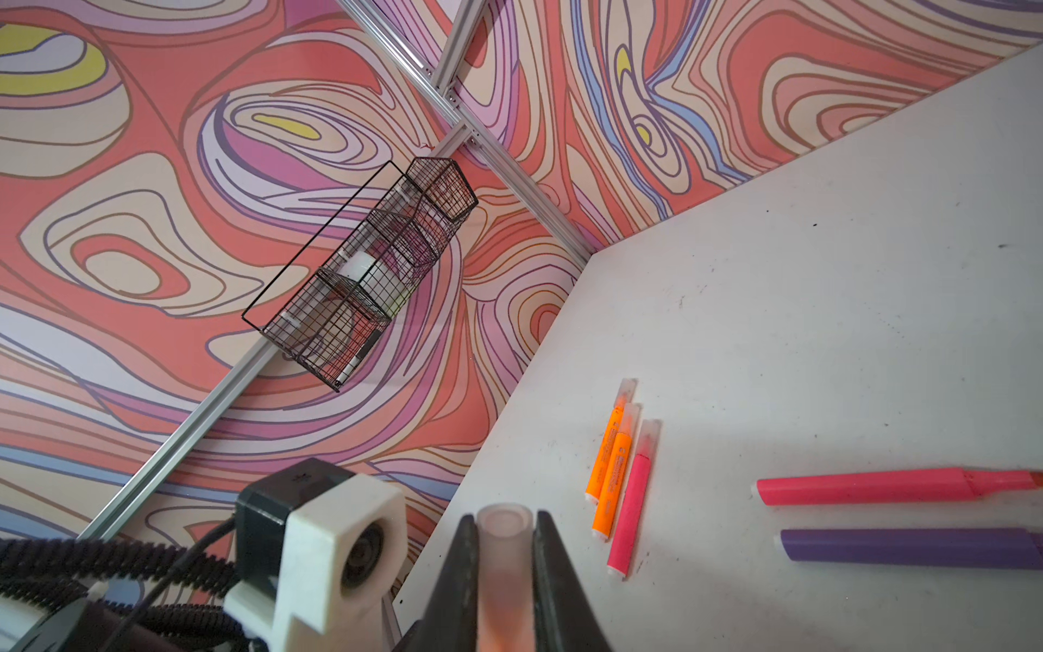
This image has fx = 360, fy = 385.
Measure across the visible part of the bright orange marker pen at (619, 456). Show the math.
True size ≈ 13.4 cm
Edge pixels: (599, 539), (633, 403)
Size in pixels = √((633 − 599)² + (539 − 403)²) = 140 px
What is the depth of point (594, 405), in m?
0.465
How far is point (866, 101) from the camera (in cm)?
41.6
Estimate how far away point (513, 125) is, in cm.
73.1
